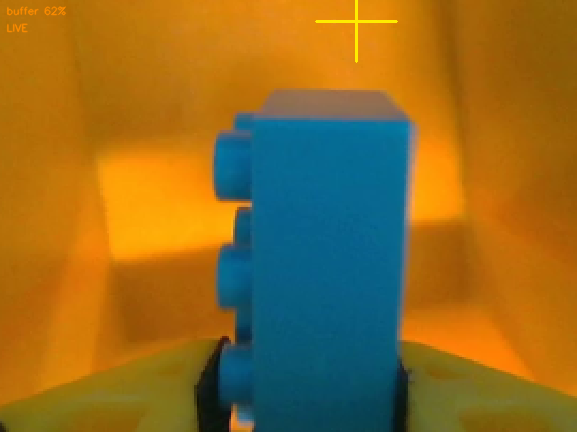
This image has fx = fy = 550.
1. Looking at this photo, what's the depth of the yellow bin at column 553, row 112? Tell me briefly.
Depth: 9.7 centimetres.
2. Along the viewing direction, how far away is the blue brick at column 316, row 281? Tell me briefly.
It's about 6.9 centimetres away.
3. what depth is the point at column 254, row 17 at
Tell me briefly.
Somewhere near 13.9 centimetres.
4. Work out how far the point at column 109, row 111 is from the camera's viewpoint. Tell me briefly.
14.3 centimetres or so.
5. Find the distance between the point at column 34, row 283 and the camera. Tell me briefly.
Roughly 10.6 centimetres from the viewpoint.
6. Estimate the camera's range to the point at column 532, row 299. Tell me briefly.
Roughly 11.9 centimetres from the viewpoint.
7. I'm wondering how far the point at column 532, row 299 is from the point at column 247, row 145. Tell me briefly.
8.1 centimetres
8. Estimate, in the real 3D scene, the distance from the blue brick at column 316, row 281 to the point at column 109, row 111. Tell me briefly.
Approximately 9.5 centimetres.
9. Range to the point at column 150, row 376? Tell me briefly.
The point at column 150, row 376 sits about 7.7 centimetres away.
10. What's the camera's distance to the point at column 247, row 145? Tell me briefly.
Around 6.8 centimetres.
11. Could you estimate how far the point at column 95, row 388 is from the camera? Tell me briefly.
The point at column 95, row 388 sits about 7.4 centimetres away.
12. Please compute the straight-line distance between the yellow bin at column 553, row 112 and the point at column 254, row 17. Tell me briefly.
Around 7.8 centimetres.
